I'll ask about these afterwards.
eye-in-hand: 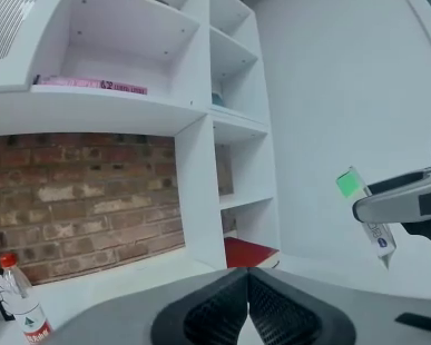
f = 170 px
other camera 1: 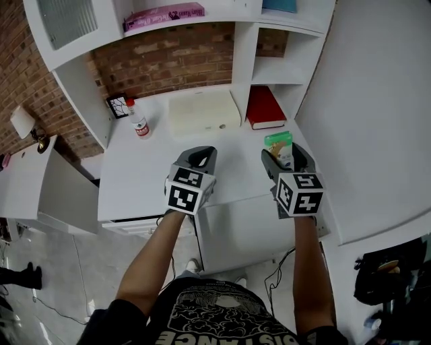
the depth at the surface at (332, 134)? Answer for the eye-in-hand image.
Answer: 68.2 centimetres
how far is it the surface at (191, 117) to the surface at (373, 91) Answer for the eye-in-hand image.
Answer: 79.3 centimetres
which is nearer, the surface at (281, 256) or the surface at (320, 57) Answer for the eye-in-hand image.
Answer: The surface at (281, 256)
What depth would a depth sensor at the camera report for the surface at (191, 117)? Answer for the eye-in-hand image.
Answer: 48.0 centimetres
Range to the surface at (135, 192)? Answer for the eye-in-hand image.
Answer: 61.7 centimetres
